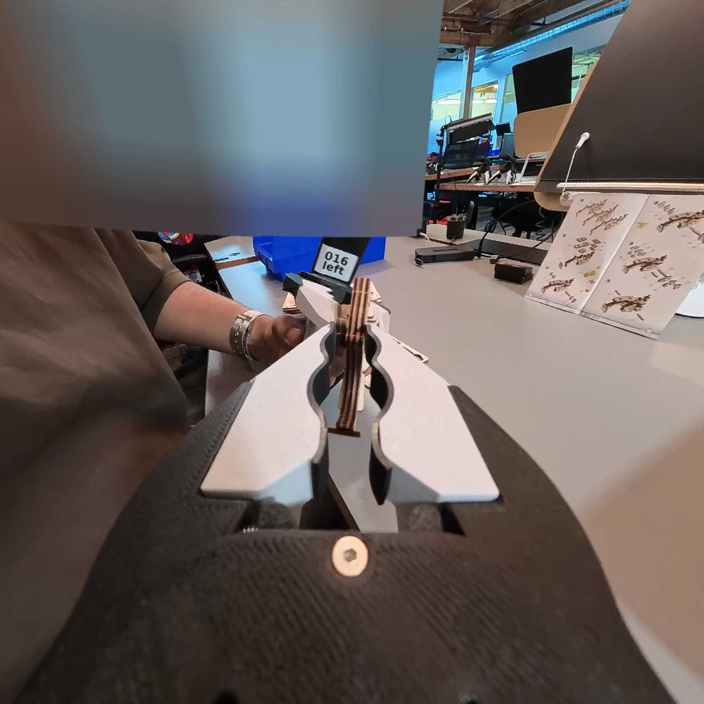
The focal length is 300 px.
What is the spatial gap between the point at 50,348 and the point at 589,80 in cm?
75.1

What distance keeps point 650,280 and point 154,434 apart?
58.7 centimetres

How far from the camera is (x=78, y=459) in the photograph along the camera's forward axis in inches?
7.67

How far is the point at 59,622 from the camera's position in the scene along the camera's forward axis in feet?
0.490

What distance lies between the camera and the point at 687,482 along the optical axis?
0.703 ft

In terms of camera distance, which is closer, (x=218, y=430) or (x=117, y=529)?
(x=117, y=529)

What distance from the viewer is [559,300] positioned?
453mm

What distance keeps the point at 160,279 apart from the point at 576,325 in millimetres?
538

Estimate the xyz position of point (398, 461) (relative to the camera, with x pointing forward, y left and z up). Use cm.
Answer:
(7.0, -1.1, -2.6)

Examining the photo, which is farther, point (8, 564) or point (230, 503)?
point (8, 564)

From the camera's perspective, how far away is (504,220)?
2.171 metres

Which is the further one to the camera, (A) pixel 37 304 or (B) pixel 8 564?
(A) pixel 37 304

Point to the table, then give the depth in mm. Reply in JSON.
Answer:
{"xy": [533, 381], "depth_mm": 319}

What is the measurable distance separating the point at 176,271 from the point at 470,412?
0.394 metres

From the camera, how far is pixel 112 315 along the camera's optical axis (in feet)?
0.825

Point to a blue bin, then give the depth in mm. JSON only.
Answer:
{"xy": [282, 255], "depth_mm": 625}

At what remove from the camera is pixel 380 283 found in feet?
1.996

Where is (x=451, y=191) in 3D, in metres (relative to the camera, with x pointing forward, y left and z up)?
(2.335, -0.787, 1.271)

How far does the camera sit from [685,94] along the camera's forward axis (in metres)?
0.367
